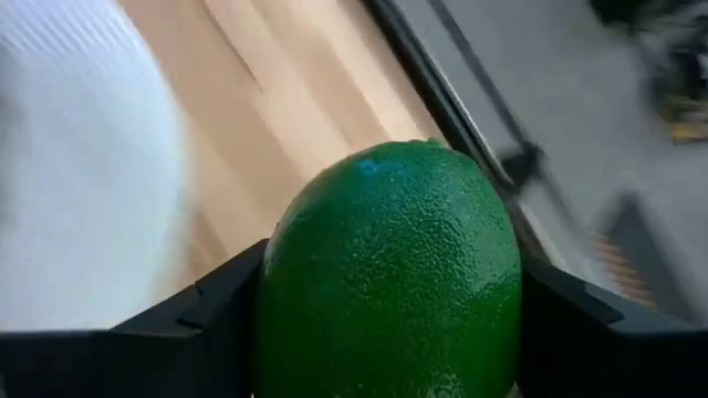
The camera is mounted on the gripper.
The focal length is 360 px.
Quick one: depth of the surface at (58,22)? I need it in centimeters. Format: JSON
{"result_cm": 24.2}
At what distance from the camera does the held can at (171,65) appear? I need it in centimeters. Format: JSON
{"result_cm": null}
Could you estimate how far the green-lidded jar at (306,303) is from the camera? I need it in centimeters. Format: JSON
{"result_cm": null}
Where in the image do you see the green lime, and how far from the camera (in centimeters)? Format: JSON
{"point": [394, 275], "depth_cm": 6.7}
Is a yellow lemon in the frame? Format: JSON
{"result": false}
